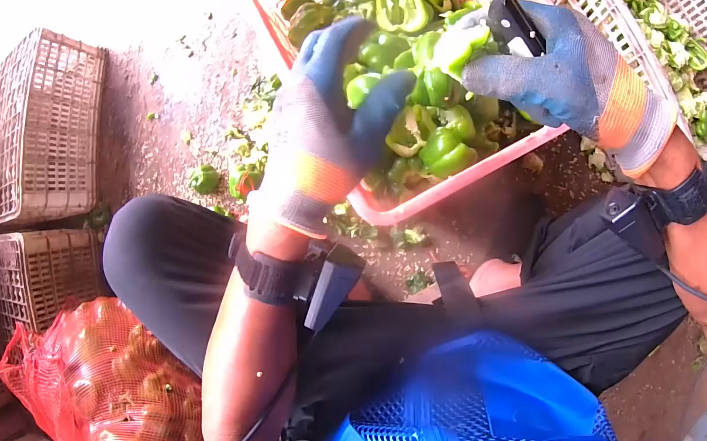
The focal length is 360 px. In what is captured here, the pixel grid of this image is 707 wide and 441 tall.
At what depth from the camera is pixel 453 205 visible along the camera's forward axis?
0.668 meters

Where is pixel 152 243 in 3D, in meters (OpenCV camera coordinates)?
(-0.186, 0.019, 0.295)

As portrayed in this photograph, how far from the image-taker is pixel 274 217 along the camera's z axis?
246 millimetres

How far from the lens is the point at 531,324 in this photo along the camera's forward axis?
0.315m

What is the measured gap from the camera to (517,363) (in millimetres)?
332

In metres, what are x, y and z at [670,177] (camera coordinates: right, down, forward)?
(0.214, -0.033, 0.174)

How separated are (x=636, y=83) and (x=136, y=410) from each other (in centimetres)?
82.4

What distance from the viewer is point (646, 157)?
17.1 centimetres

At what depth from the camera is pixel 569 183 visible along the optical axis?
62.1cm

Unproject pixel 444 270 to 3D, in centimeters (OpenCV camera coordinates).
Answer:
(11.4, 6.3, 44.2)

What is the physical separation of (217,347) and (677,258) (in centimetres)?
40.4

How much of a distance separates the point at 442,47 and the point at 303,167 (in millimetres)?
121

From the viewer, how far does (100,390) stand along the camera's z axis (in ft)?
1.659

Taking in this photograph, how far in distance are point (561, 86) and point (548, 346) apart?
273 millimetres

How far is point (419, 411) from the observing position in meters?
0.323

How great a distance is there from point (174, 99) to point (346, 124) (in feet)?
2.390

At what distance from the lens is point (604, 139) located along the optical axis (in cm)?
18.1

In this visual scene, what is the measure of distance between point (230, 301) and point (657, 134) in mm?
332
